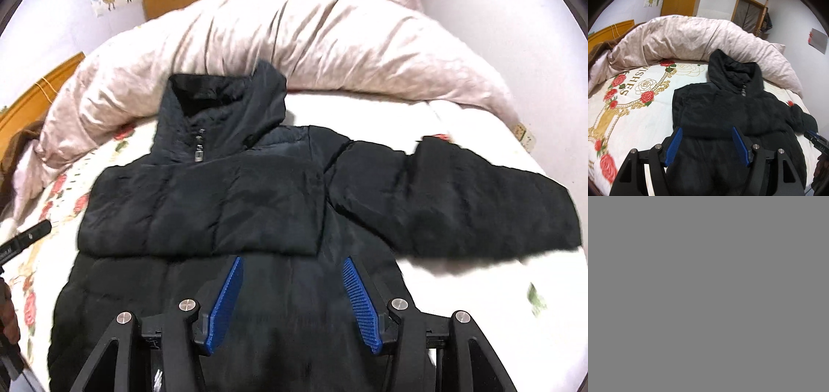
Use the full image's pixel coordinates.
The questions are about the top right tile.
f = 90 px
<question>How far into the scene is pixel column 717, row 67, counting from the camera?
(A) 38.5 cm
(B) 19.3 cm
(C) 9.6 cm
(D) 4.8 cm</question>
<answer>(A)</answer>
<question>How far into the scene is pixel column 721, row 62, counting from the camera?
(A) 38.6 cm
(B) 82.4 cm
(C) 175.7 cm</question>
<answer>(A)</answer>
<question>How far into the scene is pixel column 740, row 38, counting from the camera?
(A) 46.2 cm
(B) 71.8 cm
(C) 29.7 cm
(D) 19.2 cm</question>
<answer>(A)</answer>
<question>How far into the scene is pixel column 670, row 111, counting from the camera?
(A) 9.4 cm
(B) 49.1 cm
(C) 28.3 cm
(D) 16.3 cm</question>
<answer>(C)</answer>
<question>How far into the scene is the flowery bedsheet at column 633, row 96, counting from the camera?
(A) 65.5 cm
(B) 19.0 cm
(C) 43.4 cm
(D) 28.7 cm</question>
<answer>(D)</answer>
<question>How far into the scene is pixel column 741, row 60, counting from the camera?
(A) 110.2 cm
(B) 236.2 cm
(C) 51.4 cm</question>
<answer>(C)</answer>
